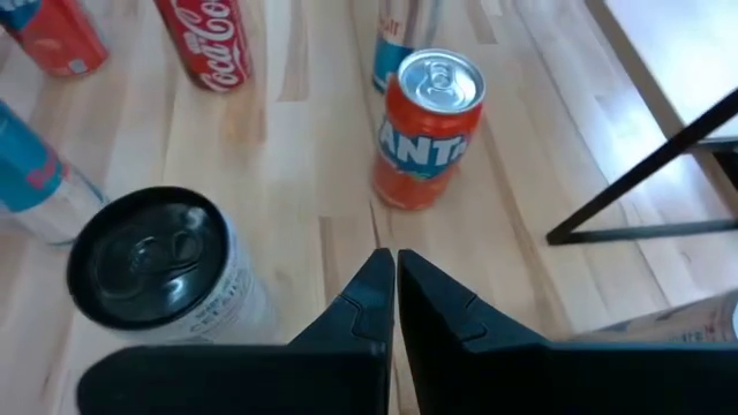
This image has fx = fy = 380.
Is the Fanta can at (427, 128) located left or right of the gripper in the camera view? right
For the Fanta can at (427, 128) to end up at the black-topped can at (162, 271), does it shift right or left? left
If the robot picked up the black-topped can at (162, 271) and set it down at the Fanta can at (427, 128), would the object move farther from the camera or closer to the camera? farther
The black-topped can at (162, 271) doesn't move. Which direction in the frame, up or down, does the Fanta can at (427, 128) have to travel to reach it? down
